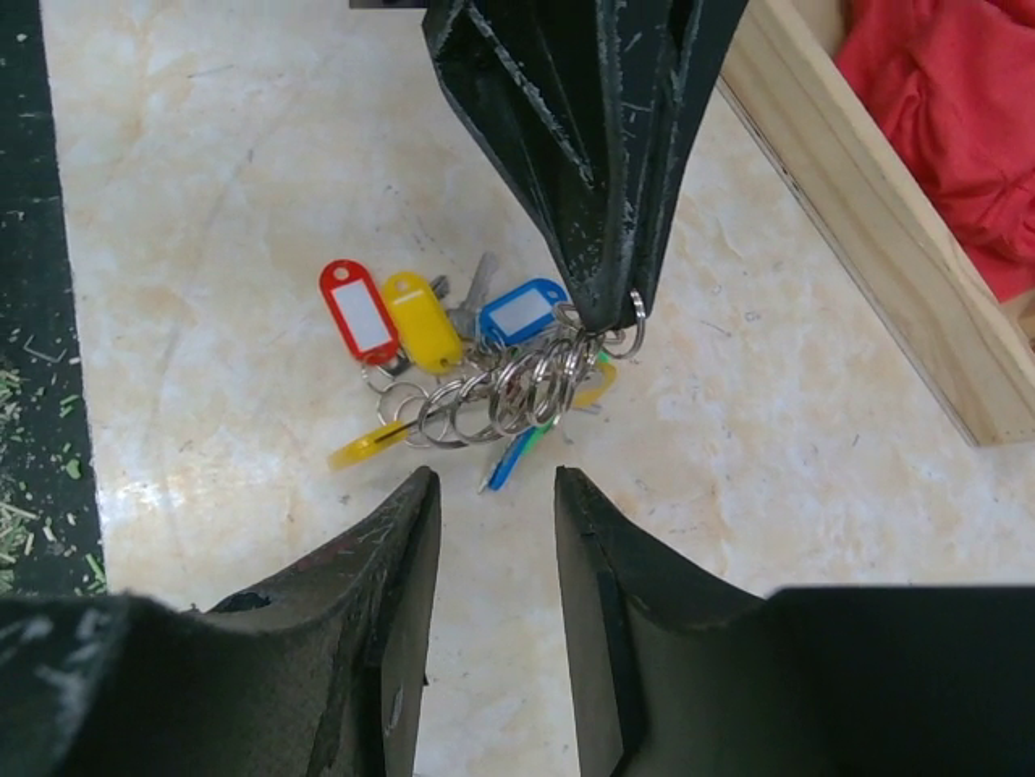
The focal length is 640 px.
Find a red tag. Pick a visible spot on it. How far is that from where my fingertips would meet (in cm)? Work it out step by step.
Where the fingertips would meet: at (501, 480), depth ≈ 14.9 cm
Red tag: at (353, 300), depth ≈ 27.0 cm
Forward = object depth − fingertip depth = 27.0 − 14.9 = 12.1 cm
Right of the fingertips ≈ -6.6 cm
Down from the fingertips ≈ -6.0 cm
Straight-line distance = √(forward² + right² + down²) = √(12.1² + (-6.6)² + (-6.0)²) = 15.0 cm
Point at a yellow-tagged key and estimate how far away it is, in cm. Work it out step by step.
Position in the image: (429, 339)
Edge pixels: (393, 275), (447, 371)
Size in the image = √((447 − 393)² + (371 − 275)²) = 110 px
Physical size ≈ 4.9 cm
Distance = focal length × physical size / size in the image = 640 × 4.9 / 110 = 28.5 cm
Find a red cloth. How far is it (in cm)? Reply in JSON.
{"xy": [940, 68], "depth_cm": 33.0}
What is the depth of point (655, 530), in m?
0.298
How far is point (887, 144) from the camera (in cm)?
32.6
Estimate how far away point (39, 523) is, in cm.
23.1
